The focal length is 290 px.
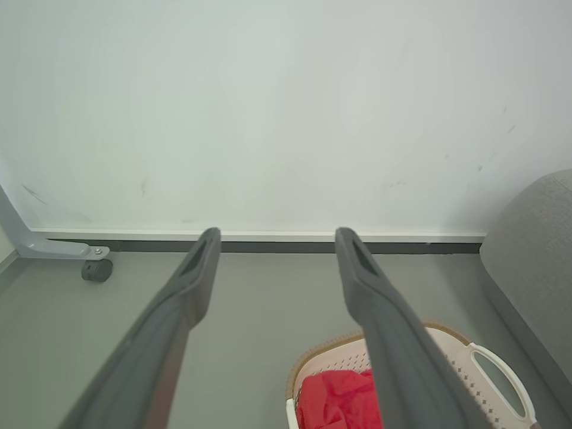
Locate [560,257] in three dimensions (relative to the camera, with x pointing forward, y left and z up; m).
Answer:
(0.456, -0.444, -0.069)

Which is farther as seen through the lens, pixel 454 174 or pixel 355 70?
pixel 454 174

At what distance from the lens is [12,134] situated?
54.8 centimetres

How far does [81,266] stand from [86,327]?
0.19 meters

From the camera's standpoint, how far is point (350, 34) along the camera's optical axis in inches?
19.59

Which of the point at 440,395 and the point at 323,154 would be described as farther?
the point at 323,154

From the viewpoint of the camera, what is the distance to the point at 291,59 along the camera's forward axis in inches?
20.19

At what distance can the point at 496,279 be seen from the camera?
577 millimetres

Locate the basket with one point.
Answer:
(496,370)

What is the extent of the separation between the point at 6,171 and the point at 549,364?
1117 mm

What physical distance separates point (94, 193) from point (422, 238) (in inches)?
31.43

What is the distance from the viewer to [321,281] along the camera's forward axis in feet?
2.27

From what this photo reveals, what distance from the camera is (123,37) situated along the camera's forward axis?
0.48m

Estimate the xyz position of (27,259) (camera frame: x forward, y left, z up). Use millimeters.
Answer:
(663, 639, -110)

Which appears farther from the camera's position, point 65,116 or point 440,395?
point 65,116

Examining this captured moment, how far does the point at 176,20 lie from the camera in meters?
0.47

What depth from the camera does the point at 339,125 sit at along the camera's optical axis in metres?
0.58

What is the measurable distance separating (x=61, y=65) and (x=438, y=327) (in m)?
0.78
